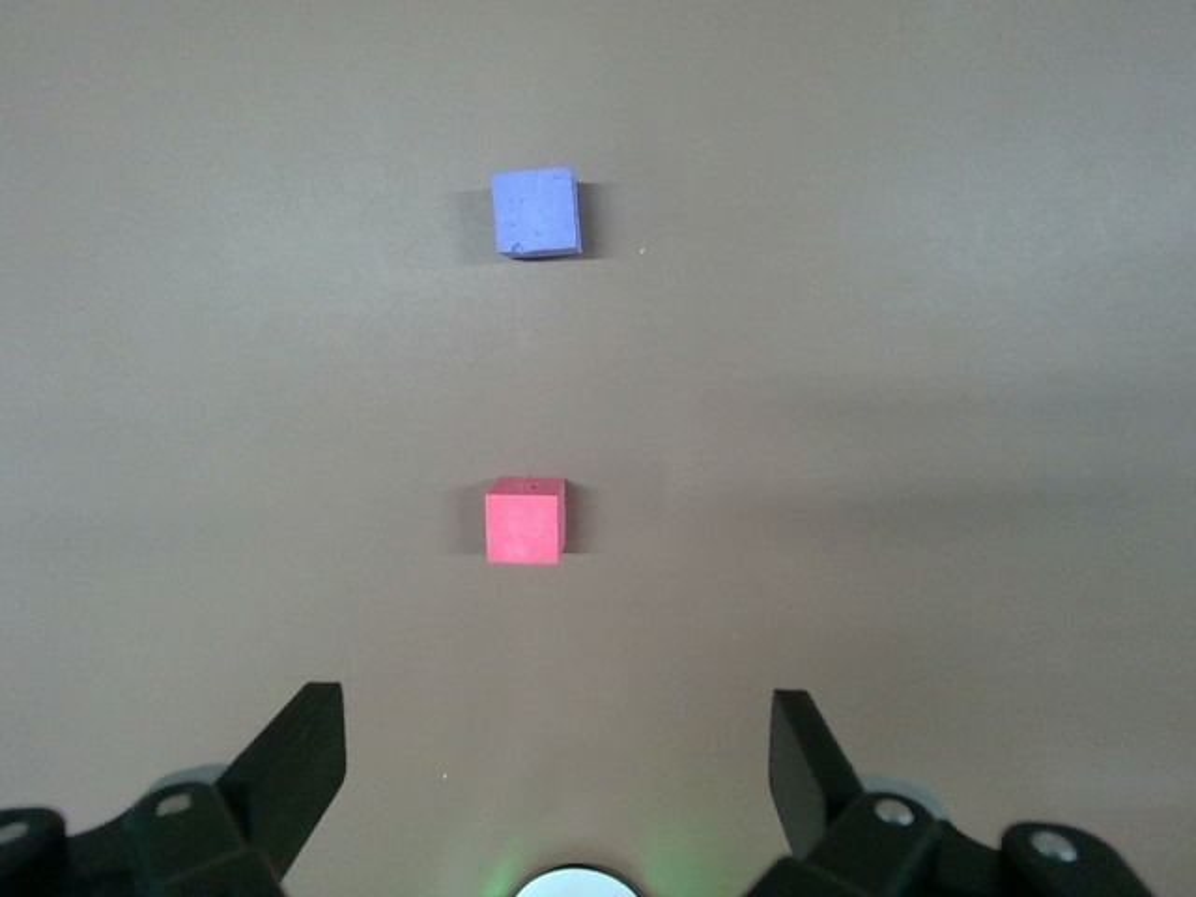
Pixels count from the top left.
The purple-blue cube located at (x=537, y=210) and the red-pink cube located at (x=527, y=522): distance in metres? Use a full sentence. The real-world distance between the purple-blue cube located at (x=537, y=210) and the red-pink cube located at (x=527, y=522) is approximately 0.245 m.
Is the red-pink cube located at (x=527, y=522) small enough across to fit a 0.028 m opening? no
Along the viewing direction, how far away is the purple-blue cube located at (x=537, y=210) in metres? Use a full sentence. The estimated depth of the purple-blue cube located at (x=537, y=210) from the camera is 0.545 m.
